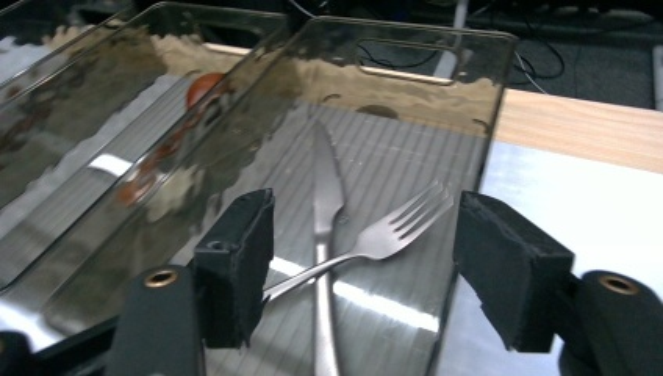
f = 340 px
Input: Which is further into the scene, the point at 383,359 or the table knife at pixel 326,235?
Output: The table knife at pixel 326,235.
Input: Hey, which is nearer the camera, the steel fork at pixel 388,229 or the point at 329,27?
Output: The steel fork at pixel 388,229.
Input: Is the point at 341,303 more in the foreground than the point at 35,243?
Output: Yes.
Input: Looking at this photo, is the point at 394,262 or the point at 643,60 farther from where the picture was taken?
Output: The point at 643,60.
Input: Depth of the point at 119,30 from the viewer?
Output: 304 millimetres.
